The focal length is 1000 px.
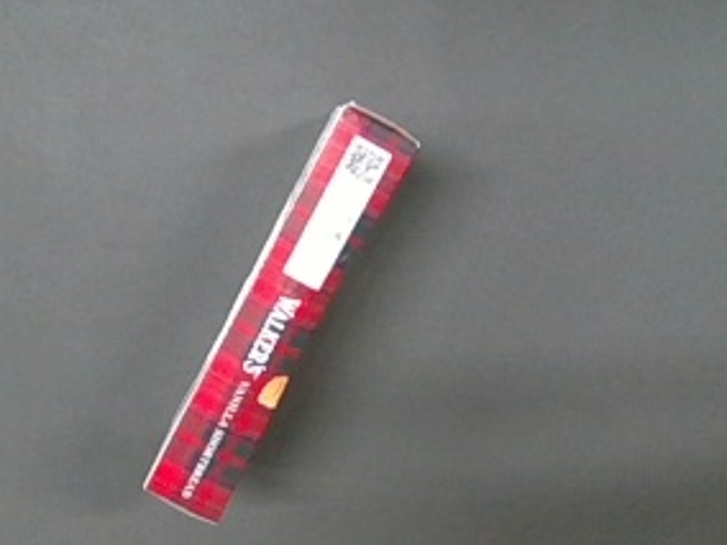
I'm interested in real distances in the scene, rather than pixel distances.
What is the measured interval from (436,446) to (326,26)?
0.804ft

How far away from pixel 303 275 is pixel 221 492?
119mm

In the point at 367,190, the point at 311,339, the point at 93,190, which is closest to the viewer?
the point at 367,190

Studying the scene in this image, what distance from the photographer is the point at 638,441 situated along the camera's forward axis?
0.58 meters

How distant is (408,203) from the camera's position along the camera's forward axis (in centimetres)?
56.1

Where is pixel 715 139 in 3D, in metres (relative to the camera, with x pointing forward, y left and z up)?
(0.567, -0.195, 0.074)

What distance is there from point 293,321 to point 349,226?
53 mm

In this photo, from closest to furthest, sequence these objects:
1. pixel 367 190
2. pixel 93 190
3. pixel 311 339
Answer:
pixel 367 190 < pixel 311 339 < pixel 93 190

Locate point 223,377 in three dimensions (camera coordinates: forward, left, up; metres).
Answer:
(0.486, 0.069, -0.052)

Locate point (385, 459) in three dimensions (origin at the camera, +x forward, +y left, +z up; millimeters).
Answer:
(575, -12, -109)

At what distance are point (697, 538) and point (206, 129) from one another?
373 mm

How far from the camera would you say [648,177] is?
1.860 feet

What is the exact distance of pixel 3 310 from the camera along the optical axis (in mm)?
552

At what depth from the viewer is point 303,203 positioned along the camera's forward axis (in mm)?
479

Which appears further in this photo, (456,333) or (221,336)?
(456,333)

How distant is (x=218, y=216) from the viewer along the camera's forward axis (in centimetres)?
55.4

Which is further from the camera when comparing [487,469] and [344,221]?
[487,469]

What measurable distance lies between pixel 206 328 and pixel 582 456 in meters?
0.23

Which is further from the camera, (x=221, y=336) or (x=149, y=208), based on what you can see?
(x=149, y=208)

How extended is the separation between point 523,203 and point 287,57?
154 millimetres

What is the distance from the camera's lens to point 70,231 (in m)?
0.55

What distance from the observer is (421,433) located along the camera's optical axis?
1.886ft

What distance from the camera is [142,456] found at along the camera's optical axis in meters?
0.57
